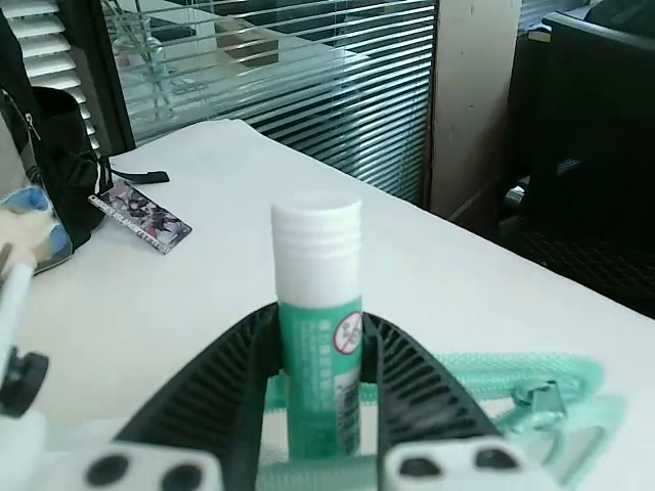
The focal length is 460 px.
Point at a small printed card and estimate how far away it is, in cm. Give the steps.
Pixel: (138, 216)
Edge pixels: (107, 191), (179, 242)
Span in pixels = √((179 − 107)² + (242 − 191)²) = 88 px
Physical span ≈ 10.1 cm
Depth = focal length × physical span / span in pixels = 460 × 10.1 / 88 = 52.8 cm
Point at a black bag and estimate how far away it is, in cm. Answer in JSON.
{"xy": [51, 142], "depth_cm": 43.8}
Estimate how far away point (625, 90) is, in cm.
54.3
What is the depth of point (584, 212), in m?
0.69
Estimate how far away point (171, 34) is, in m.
0.71
